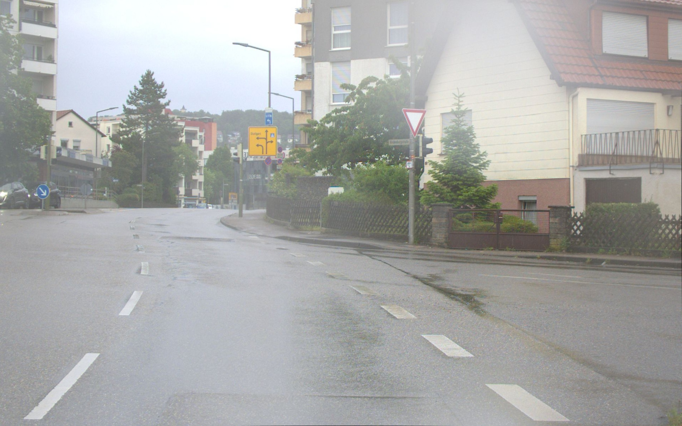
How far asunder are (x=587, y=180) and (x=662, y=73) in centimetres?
423

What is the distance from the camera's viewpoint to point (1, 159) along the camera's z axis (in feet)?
246

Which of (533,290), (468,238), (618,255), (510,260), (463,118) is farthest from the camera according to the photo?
(463,118)

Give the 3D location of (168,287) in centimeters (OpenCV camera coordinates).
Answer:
(-246, 113, 1762)

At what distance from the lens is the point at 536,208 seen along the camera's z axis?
3468cm

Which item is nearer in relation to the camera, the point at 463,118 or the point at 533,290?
the point at 533,290

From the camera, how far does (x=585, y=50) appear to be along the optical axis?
1311 inches

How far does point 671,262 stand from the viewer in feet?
82.7

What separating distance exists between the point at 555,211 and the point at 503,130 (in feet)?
22.5

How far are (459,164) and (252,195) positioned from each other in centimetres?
2047

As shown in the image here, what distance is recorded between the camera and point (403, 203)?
36.1 meters

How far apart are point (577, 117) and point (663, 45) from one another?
13.2 ft

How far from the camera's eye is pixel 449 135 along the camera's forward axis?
3825 centimetres

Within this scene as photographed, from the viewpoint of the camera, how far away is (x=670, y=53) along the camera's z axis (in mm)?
34688

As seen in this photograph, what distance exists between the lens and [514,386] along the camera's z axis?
9633 millimetres

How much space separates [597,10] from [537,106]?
10.2 ft

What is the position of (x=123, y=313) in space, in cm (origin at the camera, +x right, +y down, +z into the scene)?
(-248, 120, 1405)

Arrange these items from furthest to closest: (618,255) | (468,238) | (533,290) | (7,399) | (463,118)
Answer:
(463,118) → (468,238) → (618,255) → (533,290) → (7,399)

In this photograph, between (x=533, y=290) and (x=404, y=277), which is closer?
(x=533, y=290)

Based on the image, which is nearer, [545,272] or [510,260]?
[545,272]

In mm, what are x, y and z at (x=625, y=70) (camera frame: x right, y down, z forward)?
(7879, -3789, 33468)

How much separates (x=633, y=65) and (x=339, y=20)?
1284 inches

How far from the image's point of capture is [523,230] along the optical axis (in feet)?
104
